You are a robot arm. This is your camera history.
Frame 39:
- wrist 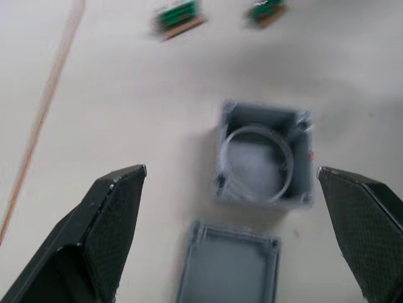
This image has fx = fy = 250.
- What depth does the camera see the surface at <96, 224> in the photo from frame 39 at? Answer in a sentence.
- It's roughly 6.1 cm from the lens.
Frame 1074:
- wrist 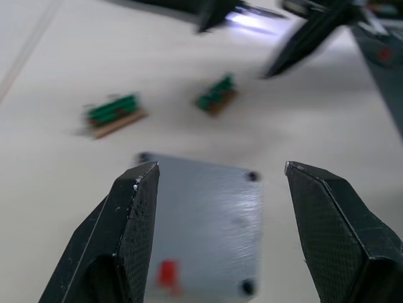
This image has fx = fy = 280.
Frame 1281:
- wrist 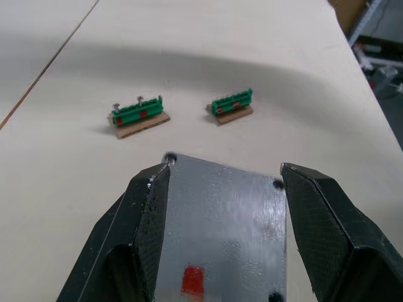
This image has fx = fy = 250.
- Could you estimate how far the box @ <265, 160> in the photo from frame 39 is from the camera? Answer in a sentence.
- It's about 21.5 cm away.
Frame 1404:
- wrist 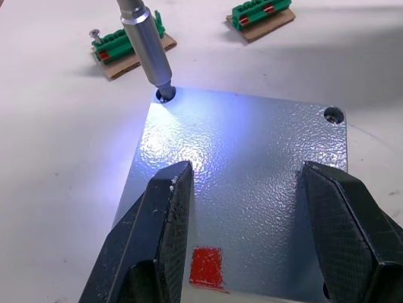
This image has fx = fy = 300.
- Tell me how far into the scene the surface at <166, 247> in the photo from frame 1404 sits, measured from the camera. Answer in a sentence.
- Its depth is about 6.5 cm.
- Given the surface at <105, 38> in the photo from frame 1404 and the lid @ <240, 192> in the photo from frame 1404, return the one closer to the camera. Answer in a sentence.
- The lid @ <240, 192> in the photo from frame 1404 is closer.
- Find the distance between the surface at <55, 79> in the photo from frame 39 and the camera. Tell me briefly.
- Close to 24.5 cm.
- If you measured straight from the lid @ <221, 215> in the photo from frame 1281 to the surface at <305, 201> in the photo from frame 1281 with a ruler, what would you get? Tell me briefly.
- Roughly 6.1 cm.
